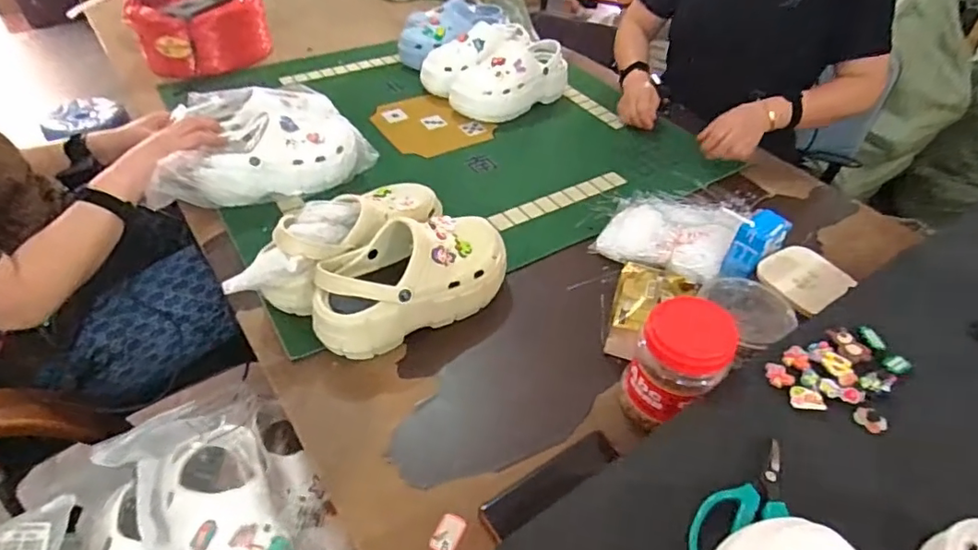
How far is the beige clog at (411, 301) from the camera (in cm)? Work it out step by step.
Endpoints: (312, 324), (504, 239)
Real size ~ 26.5 cm
Size in pixels = sqrt((504 - 312)**2 + (324 - 239)**2) = 210 px
Focal length ~ 550 px
Distance from the camera = focal length * real size / size in pixels = 550 * 26.5 / 210 = 69.4 cm
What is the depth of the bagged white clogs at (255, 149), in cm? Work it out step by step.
Endpoints: (150, 181), (379, 155)
Real size ~ 37.7 cm
Size in pixels = sqrt((379 - 150)**2 + (181 - 155)**2) = 230 px
Distance from the camera = focal length * real size / size in pixels = 550 * 37.7 / 230 = 90.2 cm
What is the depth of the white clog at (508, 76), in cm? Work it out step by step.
Endpoints: (450, 105), (564, 57)
Real size ~ 25.5 cm
Size in pixels = sqrt((564 - 450)**2 + (105 - 57)**2) = 124 px
Distance from the camera = focal length * real size / size in pixels = 550 * 25.5 / 124 = 113.1 cm
